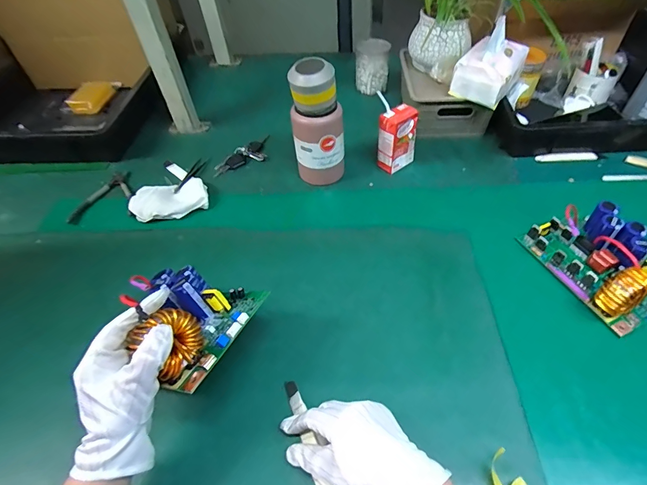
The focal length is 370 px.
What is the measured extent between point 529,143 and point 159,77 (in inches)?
28.45

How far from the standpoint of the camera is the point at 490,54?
0.65m

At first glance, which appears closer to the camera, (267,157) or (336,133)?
(336,133)

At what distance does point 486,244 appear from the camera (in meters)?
0.56

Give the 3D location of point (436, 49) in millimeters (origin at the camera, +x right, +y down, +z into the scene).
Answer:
(230, -388, 741)

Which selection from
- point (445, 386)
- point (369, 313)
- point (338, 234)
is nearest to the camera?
point (445, 386)

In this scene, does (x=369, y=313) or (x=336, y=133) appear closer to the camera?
(x=369, y=313)

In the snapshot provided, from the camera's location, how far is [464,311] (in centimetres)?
49.6

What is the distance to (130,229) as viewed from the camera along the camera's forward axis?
615 millimetres

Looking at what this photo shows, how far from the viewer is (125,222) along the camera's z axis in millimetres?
626

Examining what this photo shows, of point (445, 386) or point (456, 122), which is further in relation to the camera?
point (456, 122)

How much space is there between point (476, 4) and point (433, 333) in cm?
67.7

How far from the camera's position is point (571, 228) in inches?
20.28

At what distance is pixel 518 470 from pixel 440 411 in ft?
0.31

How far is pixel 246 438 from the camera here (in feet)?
1.31

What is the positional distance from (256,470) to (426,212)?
17.87 inches

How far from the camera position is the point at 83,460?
317mm

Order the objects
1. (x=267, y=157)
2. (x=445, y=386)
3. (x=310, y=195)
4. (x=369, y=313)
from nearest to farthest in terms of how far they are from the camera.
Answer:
(x=445, y=386) < (x=369, y=313) < (x=310, y=195) < (x=267, y=157)

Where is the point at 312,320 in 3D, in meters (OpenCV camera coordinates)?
(-0.014, 0.108, 0.506)

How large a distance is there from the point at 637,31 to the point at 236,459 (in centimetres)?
114.2

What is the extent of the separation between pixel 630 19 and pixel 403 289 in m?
0.81

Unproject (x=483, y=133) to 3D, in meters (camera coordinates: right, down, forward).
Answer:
(0.335, -0.226, 0.749)

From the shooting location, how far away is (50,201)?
2.195ft
